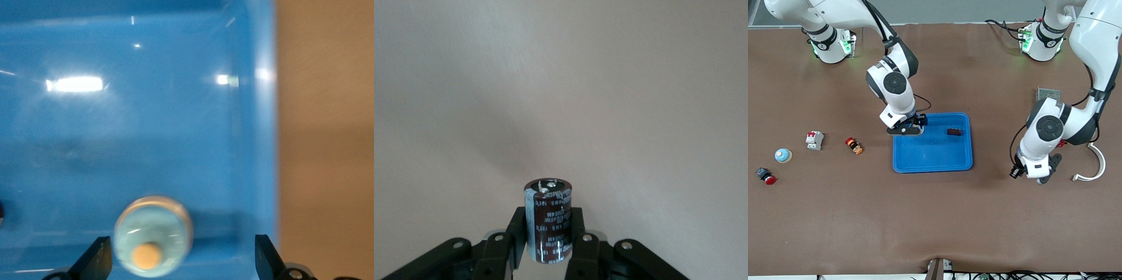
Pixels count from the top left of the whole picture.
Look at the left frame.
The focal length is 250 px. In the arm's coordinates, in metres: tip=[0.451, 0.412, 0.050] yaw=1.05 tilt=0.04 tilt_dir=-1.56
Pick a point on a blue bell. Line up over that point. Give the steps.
Blue bell: at (153, 237)
Going straight down, the gripper lands at: (187, 212)
Gap right in the picture ≈ -0.025 m
Gap up in the picture ≈ -0.007 m
Picture right, in the arm's axes = (cos(yaw), sin(yaw)) = (cos(1.05), sin(1.05)) = (0.498, 0.867)
Picture up, in the arm's axes = (-sin(yaw), cos(yaw)) = (-0.867, 0.498)
Move = gap right × picture right + gap up × picture up = -0.025 × (0.498, 0.867) + (-0.007) × (-0.867, 0.498) = (-0.006, -0.025) m
Target = tip + move = (0.451, 0.412) + (-0.006, -0.025) = (0.445, 0.387) m
Length of the move = √((-0.006)² + (-0.025)²) = 0.026 m
Already lined up (within 0.02 m)? 0.026 ≥ 0.02, so no
